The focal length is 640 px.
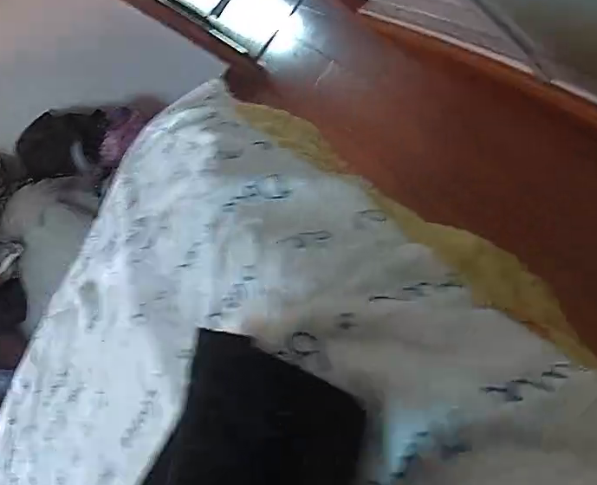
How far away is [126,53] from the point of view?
8.118ft

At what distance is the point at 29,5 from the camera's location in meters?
2.292

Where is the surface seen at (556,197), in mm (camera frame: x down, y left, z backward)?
(-70, -345, -823)

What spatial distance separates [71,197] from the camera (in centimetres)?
221.0

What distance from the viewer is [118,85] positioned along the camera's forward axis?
251.4 centimetres

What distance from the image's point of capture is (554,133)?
876mm

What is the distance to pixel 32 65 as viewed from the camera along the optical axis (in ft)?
7.828

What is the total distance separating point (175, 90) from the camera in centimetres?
258.2

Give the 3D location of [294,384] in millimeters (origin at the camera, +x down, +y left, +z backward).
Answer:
(38, 1, -171)

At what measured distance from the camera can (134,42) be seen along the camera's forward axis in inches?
97.29

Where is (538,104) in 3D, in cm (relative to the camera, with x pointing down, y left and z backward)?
(-22.0, -35.9, -92.2)

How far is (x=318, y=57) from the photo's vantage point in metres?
1.945
